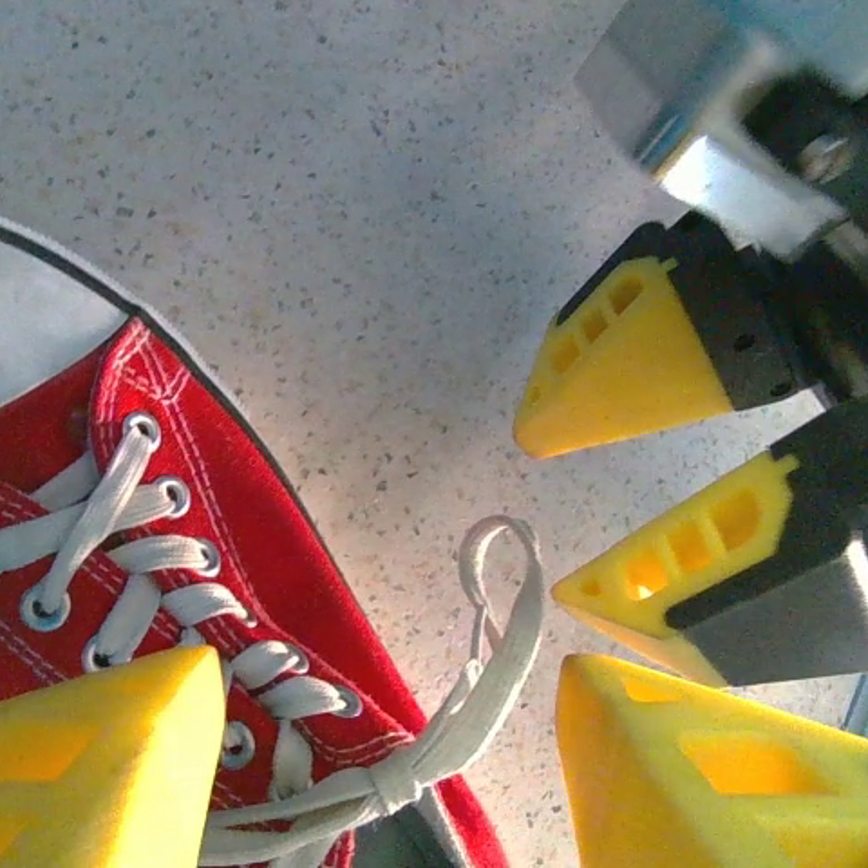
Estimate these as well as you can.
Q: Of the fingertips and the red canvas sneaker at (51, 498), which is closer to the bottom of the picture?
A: the fingertips
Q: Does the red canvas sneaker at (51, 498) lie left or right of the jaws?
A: left
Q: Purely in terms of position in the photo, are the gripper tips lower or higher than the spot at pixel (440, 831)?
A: higher
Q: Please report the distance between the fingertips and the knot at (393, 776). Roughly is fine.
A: 6 cm
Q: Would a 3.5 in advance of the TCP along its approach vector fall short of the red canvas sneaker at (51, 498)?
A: no
